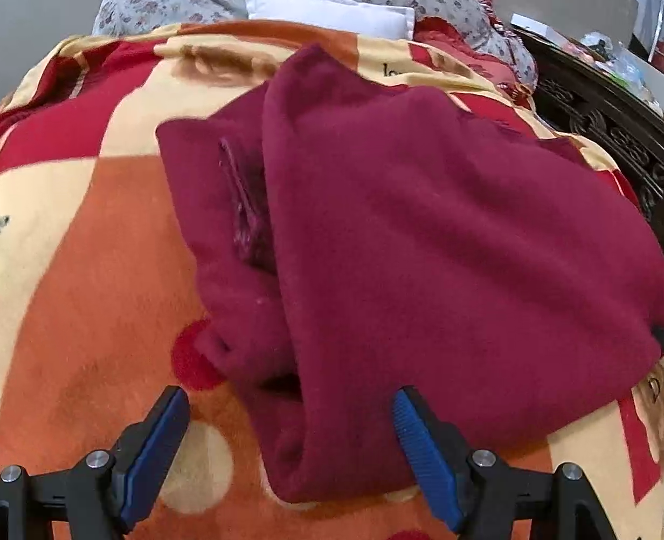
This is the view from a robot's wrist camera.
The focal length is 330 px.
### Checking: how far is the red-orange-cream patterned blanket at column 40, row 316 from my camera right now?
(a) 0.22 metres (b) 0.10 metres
b

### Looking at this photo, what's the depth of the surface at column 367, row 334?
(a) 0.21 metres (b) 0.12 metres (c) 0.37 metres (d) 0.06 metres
b

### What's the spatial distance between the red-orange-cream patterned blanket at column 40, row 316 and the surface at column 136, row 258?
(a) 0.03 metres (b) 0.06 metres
b

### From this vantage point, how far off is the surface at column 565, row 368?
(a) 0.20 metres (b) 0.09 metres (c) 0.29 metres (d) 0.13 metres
d

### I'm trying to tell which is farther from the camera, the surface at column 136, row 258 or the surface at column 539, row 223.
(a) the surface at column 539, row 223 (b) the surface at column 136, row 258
a

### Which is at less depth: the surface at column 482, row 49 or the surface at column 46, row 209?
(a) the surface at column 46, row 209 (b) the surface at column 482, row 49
a

